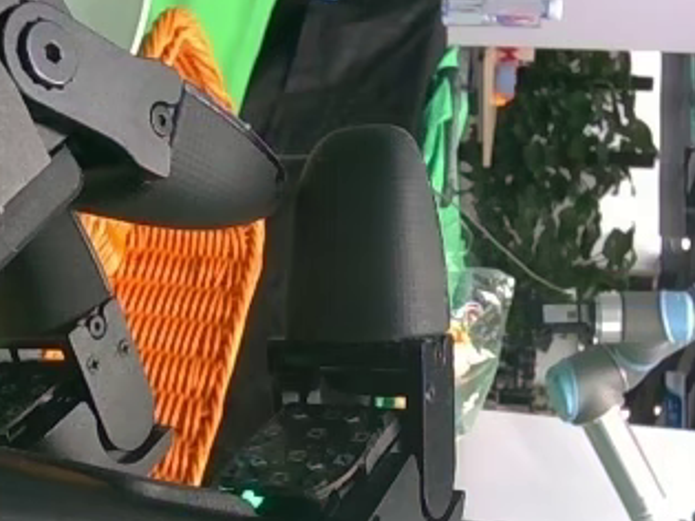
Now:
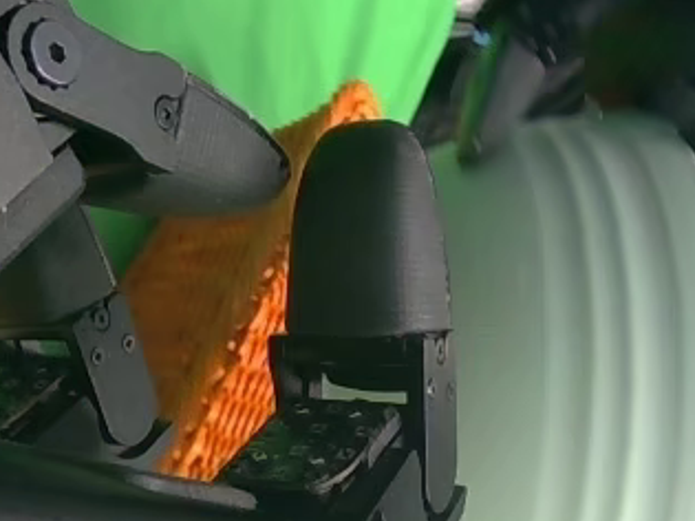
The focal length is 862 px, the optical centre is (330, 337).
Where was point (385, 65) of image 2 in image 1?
[217, 8]
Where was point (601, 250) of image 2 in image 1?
moved
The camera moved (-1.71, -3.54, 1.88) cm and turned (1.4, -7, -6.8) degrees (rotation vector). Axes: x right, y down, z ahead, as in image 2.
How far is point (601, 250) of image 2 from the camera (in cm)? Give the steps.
Same point in image 1: it moved, so can't triangulate
Estimated depth ≈ 22.9 cm
